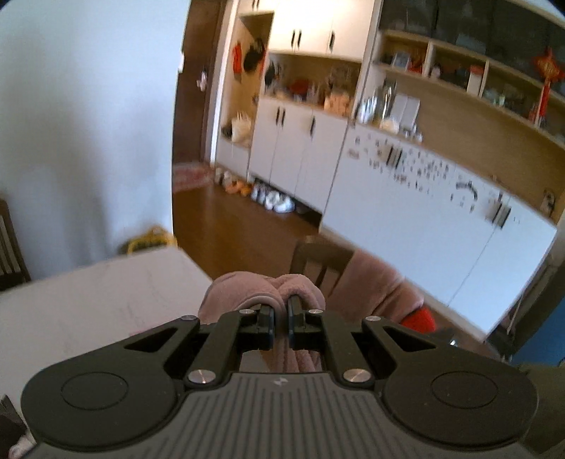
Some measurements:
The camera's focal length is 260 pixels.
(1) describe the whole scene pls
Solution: The view is tilted, with a black gripper at the bottom and a pinkish-brown piece of material showing around its jaws. A pale tabletop is on the left, and a chair with brownish fabric on it sits behind the gripper on the right. Further back there are white cabinets with open shelves, shoes on the brown floor and a dark doorway.
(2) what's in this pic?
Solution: A black two-jaw gripper in front of a pale tabletop, with a room of white cabinets and a brown floor behind it.
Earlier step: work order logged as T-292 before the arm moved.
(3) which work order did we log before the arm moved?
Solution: It was work order T-292.
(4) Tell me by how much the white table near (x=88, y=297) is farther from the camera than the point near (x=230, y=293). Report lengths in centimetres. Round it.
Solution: approx. 28 cm
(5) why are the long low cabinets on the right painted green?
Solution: They aren't green, those cabinets are white.
